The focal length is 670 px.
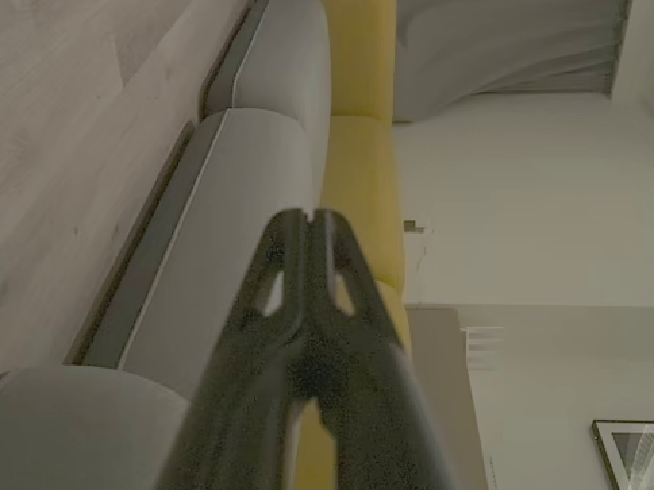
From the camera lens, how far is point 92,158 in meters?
1.219

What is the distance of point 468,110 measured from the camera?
3.855 metres

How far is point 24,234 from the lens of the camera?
3.256 ft

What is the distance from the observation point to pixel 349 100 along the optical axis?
3.038 meters

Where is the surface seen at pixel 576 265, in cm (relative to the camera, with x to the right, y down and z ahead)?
(101.8, 7.8, 274.6)

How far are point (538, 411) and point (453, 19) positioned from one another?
2.092m

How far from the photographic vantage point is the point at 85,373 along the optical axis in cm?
75.8

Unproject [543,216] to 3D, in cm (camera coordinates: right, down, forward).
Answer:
(97.7, -13.2, 300.3)

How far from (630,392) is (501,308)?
0.591 meters

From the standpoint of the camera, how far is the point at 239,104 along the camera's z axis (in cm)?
190.6

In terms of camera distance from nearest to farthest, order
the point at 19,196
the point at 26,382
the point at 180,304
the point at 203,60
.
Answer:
the point at 26,382 → the point at 19,196 → the point at 180,304 → the point at 203,60

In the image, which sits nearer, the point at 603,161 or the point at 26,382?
the point at 26,382

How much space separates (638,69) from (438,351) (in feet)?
8.612

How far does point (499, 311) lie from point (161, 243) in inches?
62.01

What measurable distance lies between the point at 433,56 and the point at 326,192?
4.964ft

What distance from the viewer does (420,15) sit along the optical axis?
346.5 centimetres

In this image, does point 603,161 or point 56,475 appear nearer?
point 56,475

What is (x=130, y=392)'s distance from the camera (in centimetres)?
74.1

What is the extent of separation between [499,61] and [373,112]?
1071 millimetres

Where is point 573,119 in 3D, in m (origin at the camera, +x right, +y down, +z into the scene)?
(1.442, -0.737, 3.813)

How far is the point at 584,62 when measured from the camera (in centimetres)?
382.3

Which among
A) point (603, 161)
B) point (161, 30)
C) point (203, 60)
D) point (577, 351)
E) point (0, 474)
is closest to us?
point (0, 474)

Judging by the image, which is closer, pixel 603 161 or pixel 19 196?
pixel 19 196
